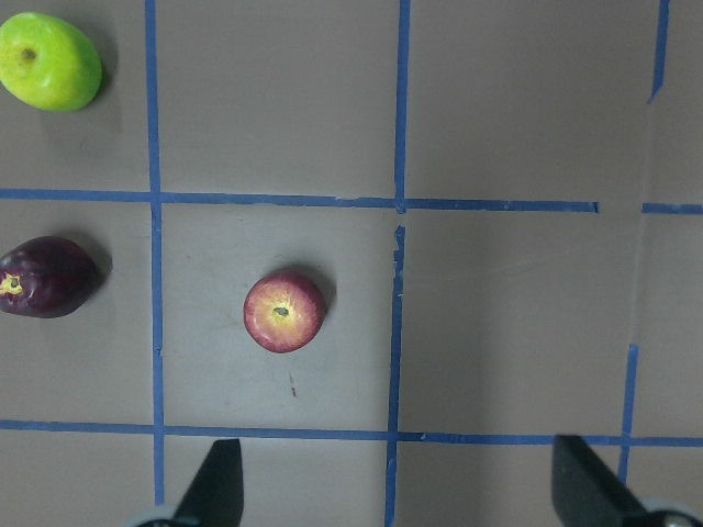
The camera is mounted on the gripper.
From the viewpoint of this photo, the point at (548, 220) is 0.499 m away.
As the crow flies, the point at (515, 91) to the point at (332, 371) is 0.327 m.
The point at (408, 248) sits 0.503 m from the camera.
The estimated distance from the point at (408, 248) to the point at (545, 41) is 0.234 m.
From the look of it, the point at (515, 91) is 0.484 m from the camera.
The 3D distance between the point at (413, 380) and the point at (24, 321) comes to 0.400 m.
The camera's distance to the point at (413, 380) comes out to 0.519 m.
